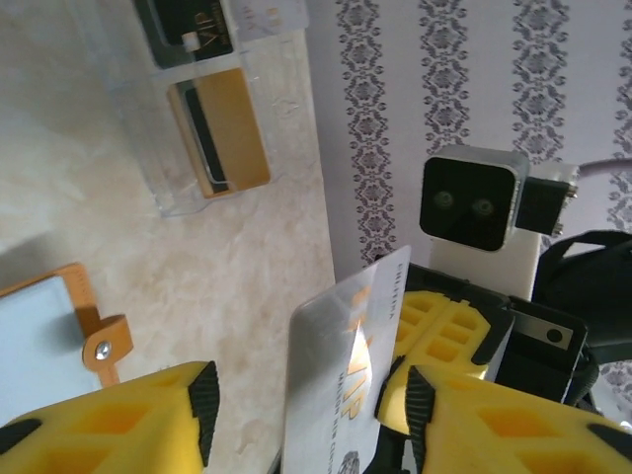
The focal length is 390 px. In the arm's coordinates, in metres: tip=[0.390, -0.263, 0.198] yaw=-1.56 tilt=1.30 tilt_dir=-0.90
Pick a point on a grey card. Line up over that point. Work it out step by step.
Grey card: pixel (343, 331)
Where the gripper would land: (312, 382)
Offset right in the picture ~ 0.001 m
Offset up in the picture ~ 0.012 m
Picture right, in the arm's axes = (cos(yaw), sin(yaw)) = (cos(-1.56), sin(-1.56)) = (0.011, -1.000)
Picture up, in the arm's axes = (-sin(yaw), cos(yaw)) = (1.000, 0.011)
Move = offset right * picture right + offset up * picture up = 0.001 * (0.011, -1.000) + 0.012 * (1.000, 0.011) = (0.012, -0.001) m
Goal = tip + move = (0.390, -0.263) + (0.012, -0.001) = (0.402, -0.264) m
Length of the move = sqrt(0.012**2 + (-0.001)**2) = 0.012 m
Already lined up (within 0.02 m)? 0.012 < 0.02, so yes
